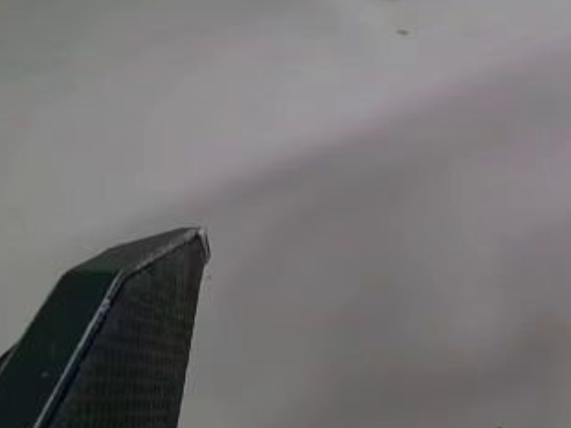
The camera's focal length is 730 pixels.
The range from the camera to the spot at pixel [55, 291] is 75 millimeters.
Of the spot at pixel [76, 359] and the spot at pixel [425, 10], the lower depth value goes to the spot at pixel [76, 359].
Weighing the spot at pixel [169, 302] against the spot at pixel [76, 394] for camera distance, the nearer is the spot at pixel [76, 394].
